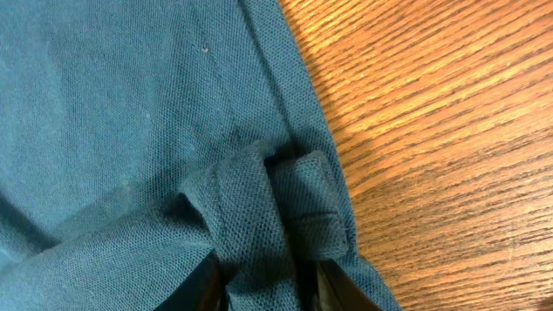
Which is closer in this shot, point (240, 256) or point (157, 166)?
point (240, 256)

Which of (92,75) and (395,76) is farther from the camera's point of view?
(92,75)

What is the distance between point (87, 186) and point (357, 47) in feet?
0.43

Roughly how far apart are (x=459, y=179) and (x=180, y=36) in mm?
109

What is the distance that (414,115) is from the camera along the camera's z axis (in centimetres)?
9.0

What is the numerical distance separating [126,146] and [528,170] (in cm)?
14.3

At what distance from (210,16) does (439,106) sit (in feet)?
0.28

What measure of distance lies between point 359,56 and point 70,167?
139 mm

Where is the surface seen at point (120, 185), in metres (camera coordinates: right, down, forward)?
(-0.069, 0.013, 0.123)

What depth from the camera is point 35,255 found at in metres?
0.14

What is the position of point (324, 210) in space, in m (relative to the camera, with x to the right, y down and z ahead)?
(0.014, 0.017, 0.085)

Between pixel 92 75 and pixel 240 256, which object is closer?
pixel 240 256

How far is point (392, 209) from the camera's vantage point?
0.310 feet

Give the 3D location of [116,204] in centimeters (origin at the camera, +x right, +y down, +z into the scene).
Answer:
(-7.2, 2.2, 12.5)

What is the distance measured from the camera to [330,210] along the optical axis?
85mm

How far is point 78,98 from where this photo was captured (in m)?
0.13

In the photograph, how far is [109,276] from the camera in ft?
0.39

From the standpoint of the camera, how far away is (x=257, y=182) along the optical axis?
8.4 cm

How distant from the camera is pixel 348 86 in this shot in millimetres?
95

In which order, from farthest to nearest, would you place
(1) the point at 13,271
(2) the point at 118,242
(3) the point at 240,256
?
(1) the point at 13,271
(2) the point at 118,242
(3) the point at 240,256

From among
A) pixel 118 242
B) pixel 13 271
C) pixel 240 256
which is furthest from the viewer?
pixel 13 271

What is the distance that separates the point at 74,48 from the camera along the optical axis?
4.93 inches

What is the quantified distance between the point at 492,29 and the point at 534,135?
33mm
